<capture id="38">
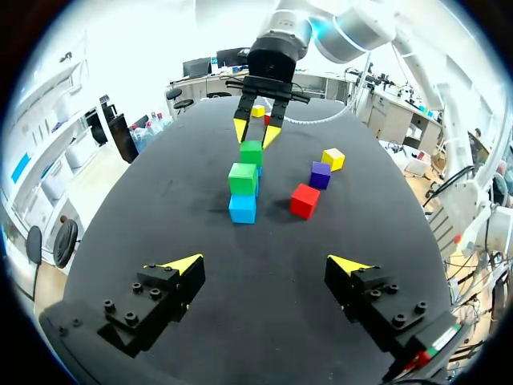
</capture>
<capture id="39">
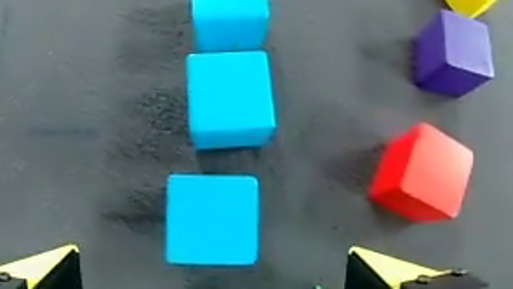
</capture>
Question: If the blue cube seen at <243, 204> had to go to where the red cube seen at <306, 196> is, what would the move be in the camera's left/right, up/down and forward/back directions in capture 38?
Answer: Right: 7.9 centimetres, up: 1.0 centimetres and forward: 0.9 centimetres.

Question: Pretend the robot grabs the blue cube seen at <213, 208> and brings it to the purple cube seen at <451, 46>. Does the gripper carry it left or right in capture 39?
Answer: Right.

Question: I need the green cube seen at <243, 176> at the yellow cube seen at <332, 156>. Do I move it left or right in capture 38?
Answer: Right.

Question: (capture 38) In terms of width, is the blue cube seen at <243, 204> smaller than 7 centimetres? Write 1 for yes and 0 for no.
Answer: 1

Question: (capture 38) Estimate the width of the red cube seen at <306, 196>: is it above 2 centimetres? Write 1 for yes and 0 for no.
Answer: 1

